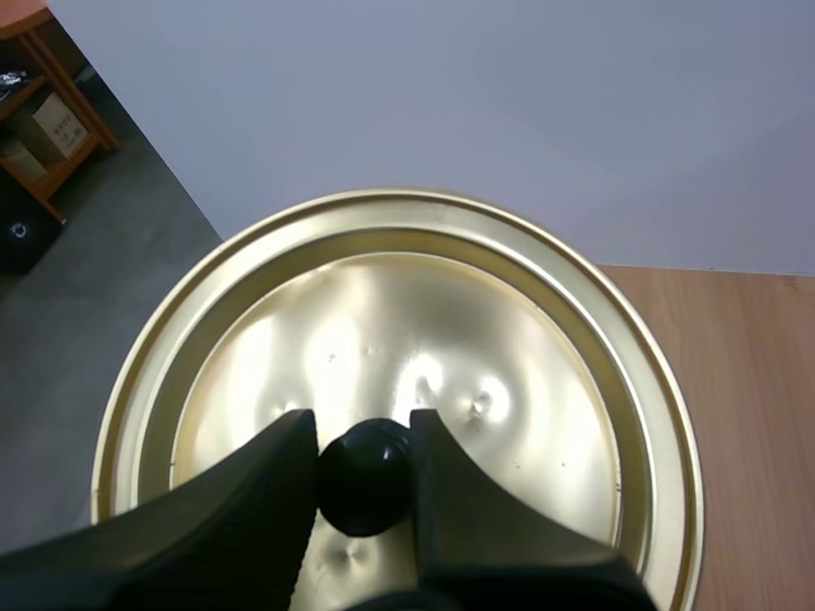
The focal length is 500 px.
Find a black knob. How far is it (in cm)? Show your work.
Pixel: (366, 477)
Endpoints: (363, 421), (363, 536)
Size in the image = 536 - 421 = 115 px
Real size ~ 2.6 cm
Distance from the camera = focal length * real size / size in the image = 500 * 2.6 / 115 = 11.3 cm
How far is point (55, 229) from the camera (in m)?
2.02
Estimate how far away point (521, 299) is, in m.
0.15
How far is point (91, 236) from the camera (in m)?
1.99
